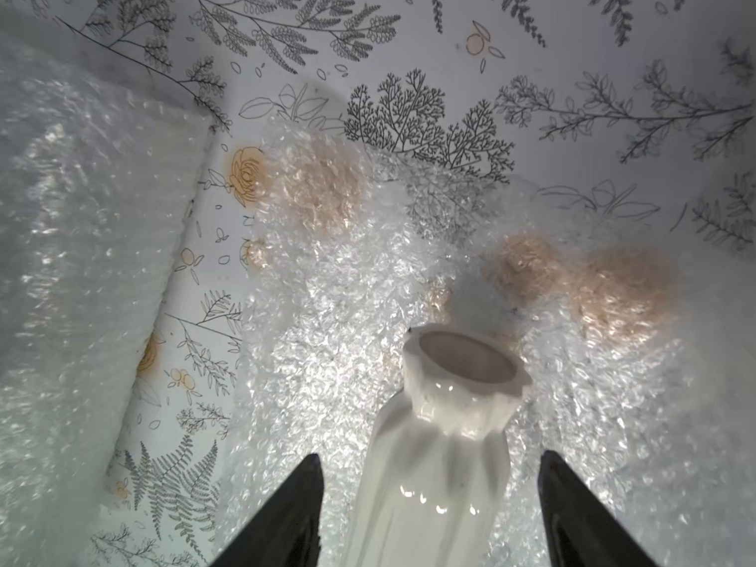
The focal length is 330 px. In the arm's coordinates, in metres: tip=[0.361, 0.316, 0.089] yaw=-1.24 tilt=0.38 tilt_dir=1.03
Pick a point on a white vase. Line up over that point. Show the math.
White vase: pixel (434, 480)
Spot straight below the gripper: (444, 426)
Offset right in the picture ≈ -0.002 m
Offset up in the picture ≈ -0.016 m
Picture right, in the arm's axes = (cos(yaw), sin(yaw)) = (cos(-1.24), sin(-1.24)) = (0.325, -0.946)
Picture up, in the arm's axes = (-sin(yaw), cos(yaw)) = (0.946, 0.325)
Move = offset right × picture right + offset up × picture up = -0.002 × (0.325, -0.946) + (-0.016) × (0.946, 0.325) = (-0.016, -0.003) m
Target = tip + move = (0.361, 0.316) + (-0.016, -0.003) = (0.345, 0.313) m
Distance to move = √((-0.016)² + (-0.003)²) = 0.016 m
Lined up before moving (within 0.02 m)? 0.016 < 0.02, so yes
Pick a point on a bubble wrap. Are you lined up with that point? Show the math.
Bubble wrap: pixel (72, 171)
Spot straight below the gripper: (444, 426)
Offset right in the picture ≈ -0.144 m
Offset up in the picture ≈ 0.081 m
Picture right, in the arm's axes = (cos(yaw), sin(yaw)) = (cos(-1.24), sin(-1.24)) = (0.325, -0.946)
Picture up, in the arm's axes = (-sin(yaw), cos(yaw)) = (0.946, 0.325)
Move = offset right × picture right + offset up × picture up = -0.144 × (0.325, -0.946) + 0.081 × (0.946, 0.325) = (0.030, 0.163) m
Target = tip + move = (0.361, 0.316) + (0.030, 0.163) = (0.391, 0.479) m
Distance to move = √(0.030² + 0.163²) = 0.166 m
Lined up (within 0.02 m)? 0.166 ≥ 0.02, so no
